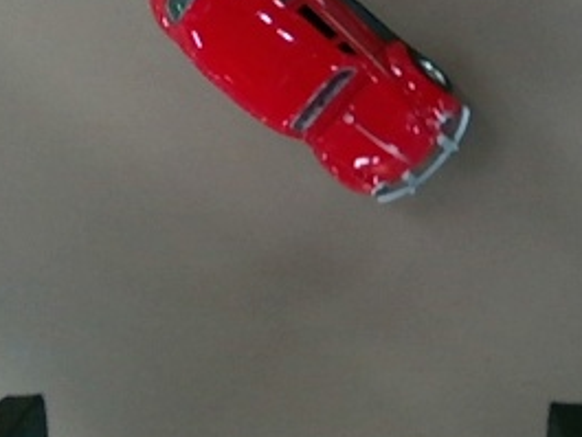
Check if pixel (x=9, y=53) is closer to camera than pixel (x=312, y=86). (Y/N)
N.

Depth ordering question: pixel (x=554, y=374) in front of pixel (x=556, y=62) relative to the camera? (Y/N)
N.

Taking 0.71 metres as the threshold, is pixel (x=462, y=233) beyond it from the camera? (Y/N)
N.

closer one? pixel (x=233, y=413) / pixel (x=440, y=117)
Pixel (x=440, y=117).

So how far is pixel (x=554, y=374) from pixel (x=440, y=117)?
Somewhere around 0.110 metres.

